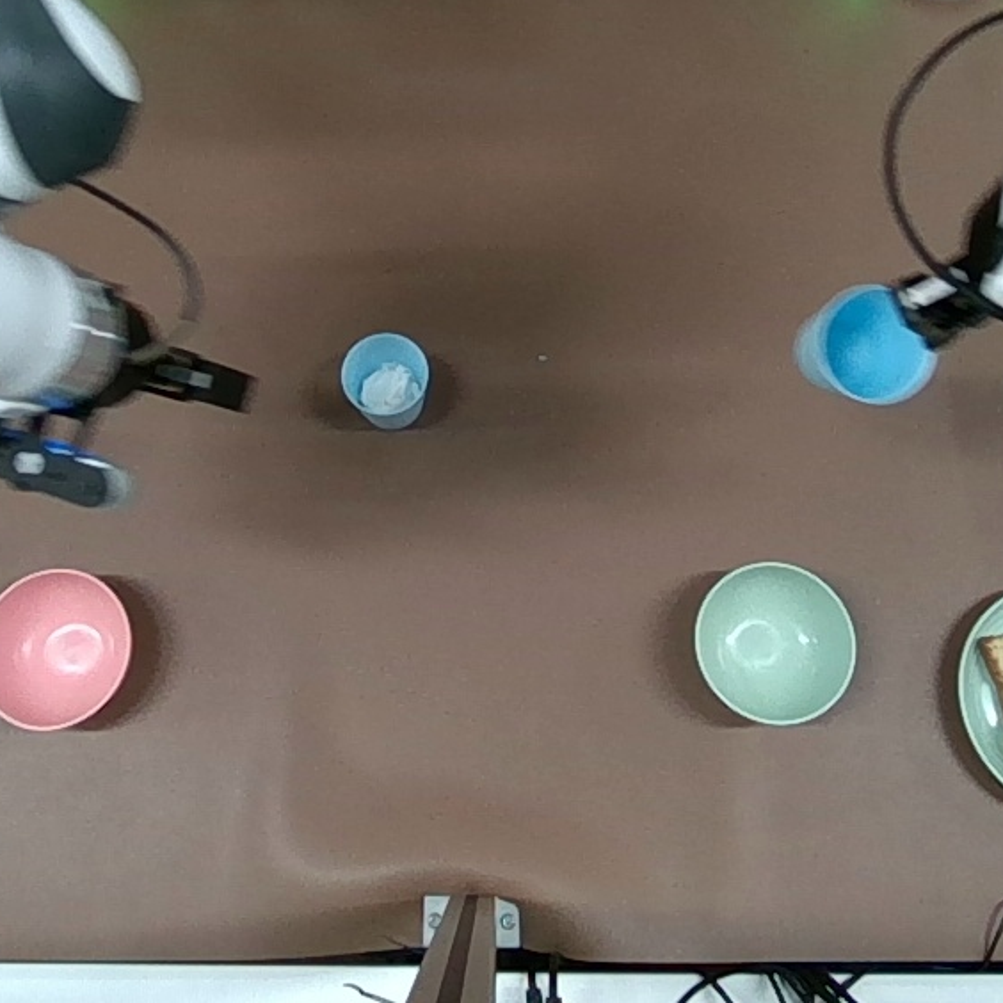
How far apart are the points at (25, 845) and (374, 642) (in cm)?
33.4
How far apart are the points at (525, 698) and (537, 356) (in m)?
0.317
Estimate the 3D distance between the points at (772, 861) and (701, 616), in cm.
20.4
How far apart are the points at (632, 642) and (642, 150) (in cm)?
49.7
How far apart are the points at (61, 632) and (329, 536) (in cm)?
25.1
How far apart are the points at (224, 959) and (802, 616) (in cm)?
56.1
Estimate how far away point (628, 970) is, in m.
0.939
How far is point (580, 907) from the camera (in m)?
0.941
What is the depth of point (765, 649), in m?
1.021
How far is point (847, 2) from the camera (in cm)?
126.0
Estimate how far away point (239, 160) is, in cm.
120.5
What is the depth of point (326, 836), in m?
0.971
